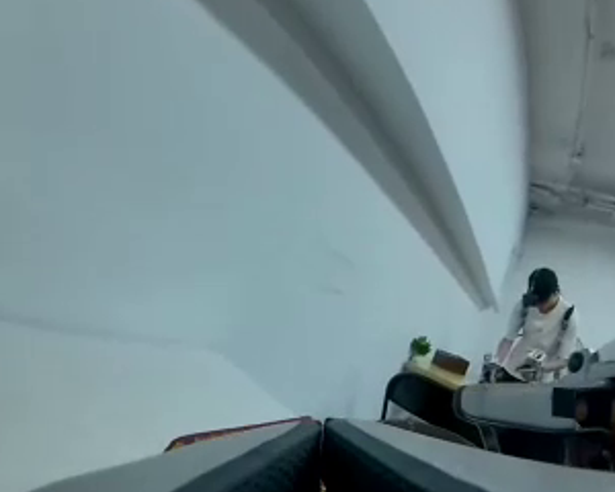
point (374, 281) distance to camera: 1.1m
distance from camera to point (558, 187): 3.0m
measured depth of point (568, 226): 3.2m
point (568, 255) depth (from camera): 3.1m
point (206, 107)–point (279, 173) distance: 0.2m
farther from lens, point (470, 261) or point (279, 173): point (470, 261)
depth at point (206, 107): 0.5m
